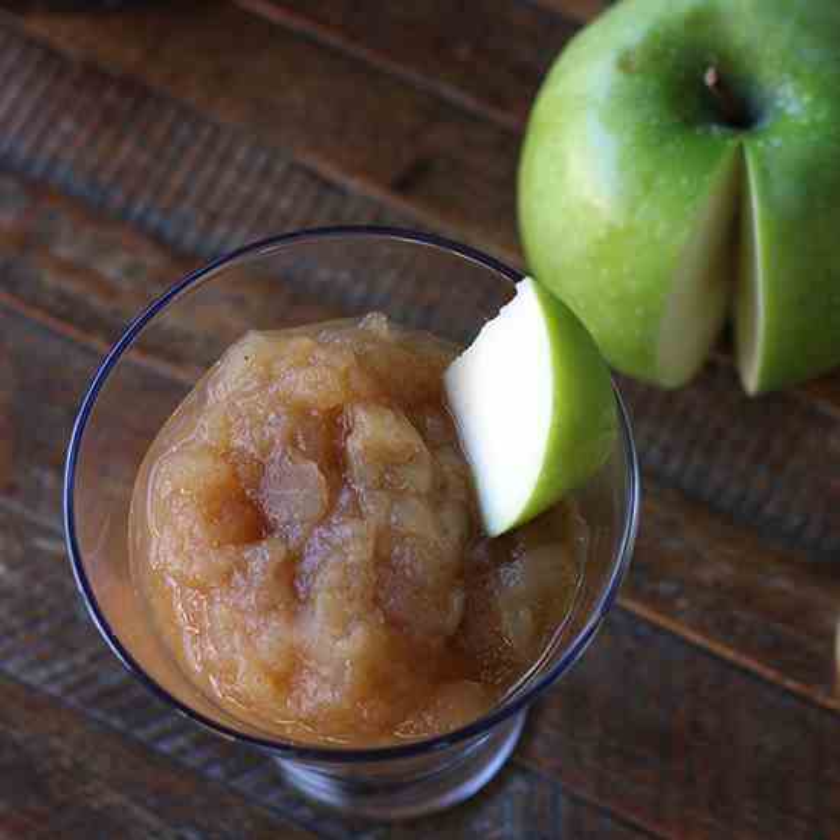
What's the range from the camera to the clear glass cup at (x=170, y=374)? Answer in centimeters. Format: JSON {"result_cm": 36.5}
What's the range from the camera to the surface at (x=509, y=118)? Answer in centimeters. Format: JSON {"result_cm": 43.0}
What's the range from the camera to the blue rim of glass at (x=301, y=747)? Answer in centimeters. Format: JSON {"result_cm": 31.5}
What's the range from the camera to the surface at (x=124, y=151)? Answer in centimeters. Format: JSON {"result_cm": 43.0}
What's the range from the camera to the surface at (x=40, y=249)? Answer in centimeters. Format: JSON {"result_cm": 42.3}
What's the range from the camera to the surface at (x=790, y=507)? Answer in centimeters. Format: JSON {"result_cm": 40.3}
